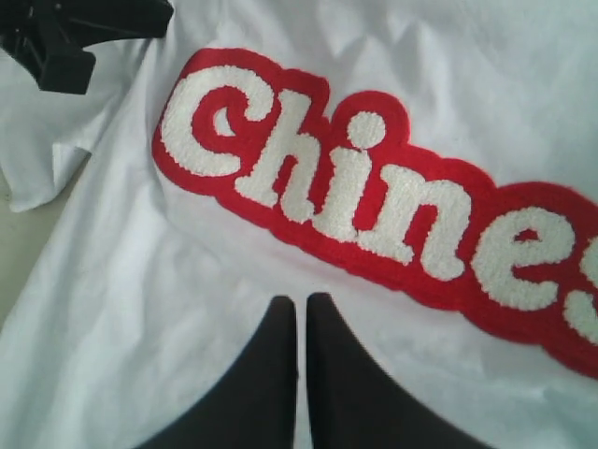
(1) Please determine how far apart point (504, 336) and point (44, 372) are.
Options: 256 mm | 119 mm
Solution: 256 mm
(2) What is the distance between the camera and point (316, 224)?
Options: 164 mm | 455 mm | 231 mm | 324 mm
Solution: 231 mm
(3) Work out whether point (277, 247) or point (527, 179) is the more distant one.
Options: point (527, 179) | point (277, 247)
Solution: point (277, 247)
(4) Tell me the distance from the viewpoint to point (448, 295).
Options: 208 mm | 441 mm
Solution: 208 mm
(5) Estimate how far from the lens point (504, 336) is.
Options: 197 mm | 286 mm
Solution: 197 mm
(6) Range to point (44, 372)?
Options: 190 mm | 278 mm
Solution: 278 mm
